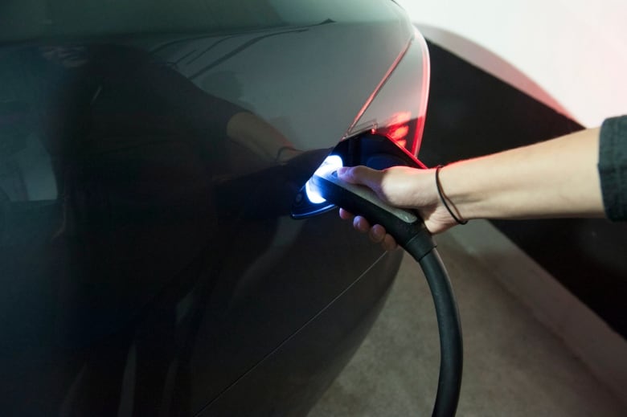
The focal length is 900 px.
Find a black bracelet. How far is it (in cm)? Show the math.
Pixel: (444, 198)
Opposite edges: (436, 167), (458, 223)
Size in pixels = √((458 − 436)² + (223 − 167)²) = 60 px
True size ≈ 6.5 cm
Depth = focal length × true size ÷ size in pixels = 900 × 6.5 ÷ 60 = 97.5 cm
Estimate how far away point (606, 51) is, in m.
1.36
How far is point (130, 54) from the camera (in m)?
0.77
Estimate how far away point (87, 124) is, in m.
0.75
